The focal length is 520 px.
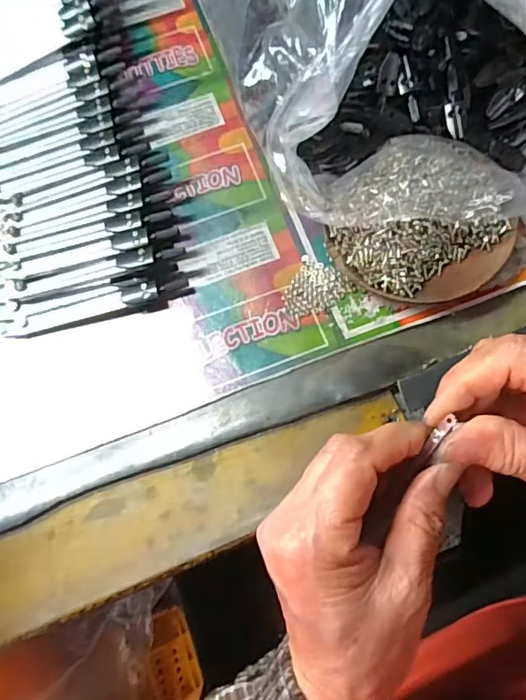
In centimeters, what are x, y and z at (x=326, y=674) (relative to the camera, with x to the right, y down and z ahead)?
(2.5, 12.2, 18.6)

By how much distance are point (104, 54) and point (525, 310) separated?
0.331 metres

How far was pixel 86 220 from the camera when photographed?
0.347 metres

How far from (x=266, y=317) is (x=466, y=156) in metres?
0.161

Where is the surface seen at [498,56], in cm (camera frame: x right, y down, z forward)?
(15.2, -18.4, 32.7)

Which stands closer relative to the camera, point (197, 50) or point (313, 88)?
point (313, 88)

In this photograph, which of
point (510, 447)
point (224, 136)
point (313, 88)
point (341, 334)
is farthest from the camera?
point (224, 136)

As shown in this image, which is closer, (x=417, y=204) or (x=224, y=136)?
(x=417, y=204)

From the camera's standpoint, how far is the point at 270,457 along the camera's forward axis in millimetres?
293

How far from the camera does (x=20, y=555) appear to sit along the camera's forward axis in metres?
0.294

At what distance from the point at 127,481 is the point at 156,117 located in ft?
0.829

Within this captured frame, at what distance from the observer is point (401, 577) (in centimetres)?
19.0

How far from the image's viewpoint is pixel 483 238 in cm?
30.9

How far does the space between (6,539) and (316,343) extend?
0.663 feet

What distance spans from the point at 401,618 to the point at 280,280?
8.26 inches

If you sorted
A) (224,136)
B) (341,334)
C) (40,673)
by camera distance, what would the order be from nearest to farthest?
(341,334) → (224,136) → (40,673)

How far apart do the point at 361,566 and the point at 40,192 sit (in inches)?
12.23

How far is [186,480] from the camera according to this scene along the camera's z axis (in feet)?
0.970

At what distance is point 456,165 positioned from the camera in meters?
0.316

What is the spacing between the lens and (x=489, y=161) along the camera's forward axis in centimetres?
32.1

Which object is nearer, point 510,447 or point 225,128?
point 510,447

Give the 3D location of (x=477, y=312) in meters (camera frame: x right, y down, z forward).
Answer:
(0.133, -0.022, 0.305)

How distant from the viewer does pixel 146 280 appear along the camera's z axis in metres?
0.335
